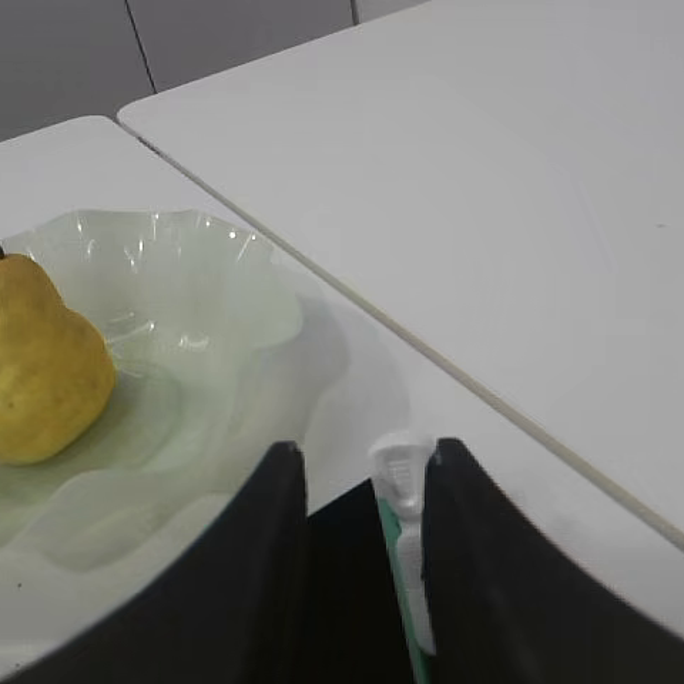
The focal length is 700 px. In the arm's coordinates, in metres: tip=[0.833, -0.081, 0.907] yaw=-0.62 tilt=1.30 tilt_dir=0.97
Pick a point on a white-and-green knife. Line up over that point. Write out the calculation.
White-and-green knife: at (402, 515)
Spot straight below the gripper: (379, 620)
Offset right in the picture: about 0.007 m
Offset up in the picture: about 0.013 m
Picture right, in the arm's axes = (cos(yaw), sin(yaw)) = (cos(-0.62), sin(-0.62)) = (0.814, -0.581)
Picture up, in the arm's axes = (-sin(yaw), cos(yaw)) = (0.581, 0.814)
Move = offset right * picture right + offset up * picture up = 0.007 * (0.814, -0.581) + 0.013 * (0.581, 0.814) = (0.013, 0.007) m
New position = tip + move = (0.833, -0.081) + (0.013, 0.007) = (0.846, -0.074) m
Distance to move = sqrt(0.013^2 + 0.007^2) = 0.015 m
Lined up before the move (within 0.02 m)? 0.015 < 0.02, so yes
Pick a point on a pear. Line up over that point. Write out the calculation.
Pear: at (20, 374)
Spot straight below the gripper: (379, 620)
Offset right in the picture: about -0.144 m
Offset up in the picture: about 0.132 m
Picture right, in the arm's axes = (cos(yaw), sin(yaw)) = (cos(-0.62), sin(-0.62)) = (0.814, -0.581)
Picture up, in the arm's axes = (-sin(yaw), cos(yaw)) = (0.581, 0.814)
Move = offset right * picture right + offset up * picture up = -0.144 * (0.814, -0.581) + 0.132 * (0.581, 0.814) = (-0.041, 0.191) m
New position = tip + move = (0.833, -0.081) + (-0.041, 0.191) = (0.792, 0.110) m
Distance to move = sqrt((-0.041)^2 + 0.191^2) = 0.195 m
Lined up before the move (within 0.02 m)? 0.195 >= 0.02, so no
